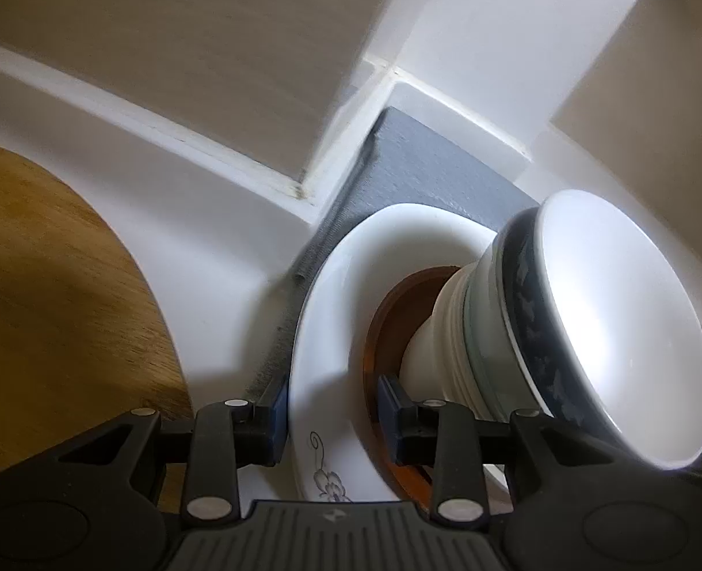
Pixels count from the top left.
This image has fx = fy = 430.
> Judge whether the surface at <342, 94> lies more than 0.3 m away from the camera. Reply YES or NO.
NO.
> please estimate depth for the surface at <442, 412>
0.099 m.
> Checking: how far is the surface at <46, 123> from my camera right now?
0.188 m.
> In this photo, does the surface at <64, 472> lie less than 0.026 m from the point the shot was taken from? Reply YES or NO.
NO.
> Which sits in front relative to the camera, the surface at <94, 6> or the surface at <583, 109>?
The surface at <94, 6>.
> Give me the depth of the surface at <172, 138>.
0.187 m.
